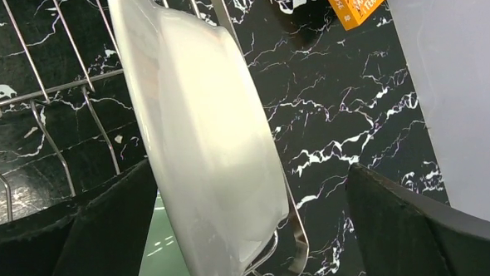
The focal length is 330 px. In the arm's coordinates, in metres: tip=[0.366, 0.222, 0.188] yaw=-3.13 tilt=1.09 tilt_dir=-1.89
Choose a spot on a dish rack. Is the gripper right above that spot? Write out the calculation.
Dish rack: pixel (40, 98)
Going straight down, the gripper lands at: (147, 169)
Offset right in the image ≈ -0.087 m
Offset up in the image ≈ 0.056 m
Image right, in the arm's axes = (cos(yaw), sin(yaw)) = (cos(-3.13), sin(-3.13)) = (-1.000, -0.012)
Image up, in the arm's axes = (-sin(yaw), cos(yaw)) = (0.012, -1.000)
Move = offset right * image right + offset up * image up = -0.087 * (-1.000, -0.012) + 0.056 * (0.012, -1.000) = (0.088, -0.055) m
New position = tip + move = (0.366, 0.222) + (0.088, -0.055) = (0.454, 0.167) m
Length of the move = sqrt(0.088^2 + (-0.055)^2) = 0.104 m
Lined up (within 0.02 m)? 0.104 >= 0.02, so no
